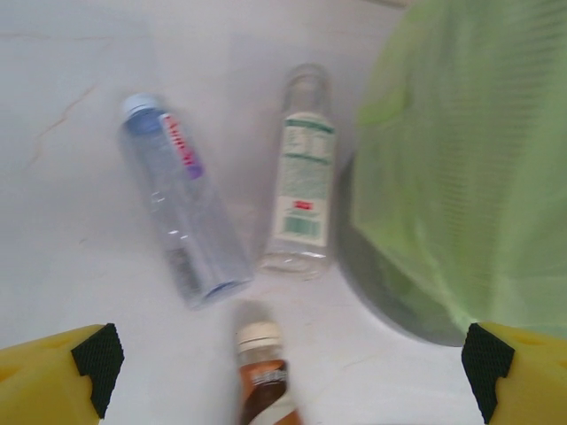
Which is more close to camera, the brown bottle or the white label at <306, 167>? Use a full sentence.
In the depth comparison of the brown bottle and the white label at <306, 167>, the closer one is the brown bottle.
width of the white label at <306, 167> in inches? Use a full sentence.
From the image, the width of the white label at <306, 167> is estimated at 1.6 in.
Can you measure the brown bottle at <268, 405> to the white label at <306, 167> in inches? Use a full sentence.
The brown bottle at <268, 405> and the white label at <306, 167> are 6.5 in apart.
